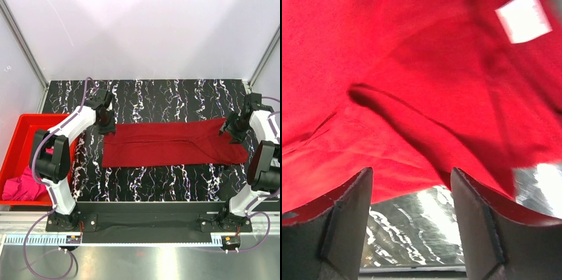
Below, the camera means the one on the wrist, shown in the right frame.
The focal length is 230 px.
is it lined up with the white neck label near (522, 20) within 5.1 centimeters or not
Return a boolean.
false

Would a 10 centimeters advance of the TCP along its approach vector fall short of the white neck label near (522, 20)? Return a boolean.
false

